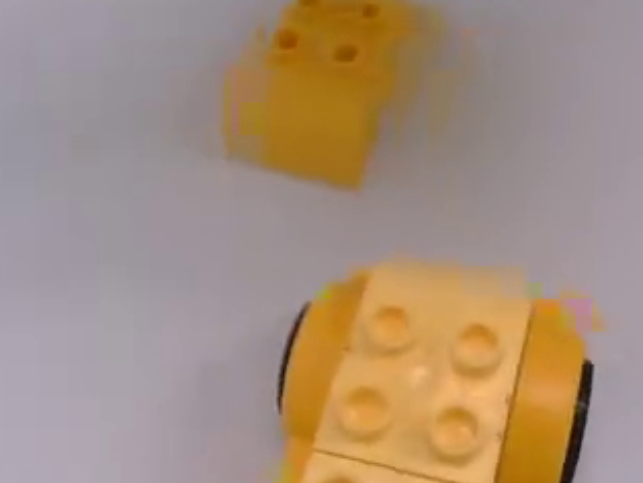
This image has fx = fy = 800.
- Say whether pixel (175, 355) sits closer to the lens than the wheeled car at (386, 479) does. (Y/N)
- N
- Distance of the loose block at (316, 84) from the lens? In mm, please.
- 204mm
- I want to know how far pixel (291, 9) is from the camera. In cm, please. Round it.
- 22cm
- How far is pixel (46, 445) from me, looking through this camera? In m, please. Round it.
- 0.19m
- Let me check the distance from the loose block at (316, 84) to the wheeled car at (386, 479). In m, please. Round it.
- 0.11m
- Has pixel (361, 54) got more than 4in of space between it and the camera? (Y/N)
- Y
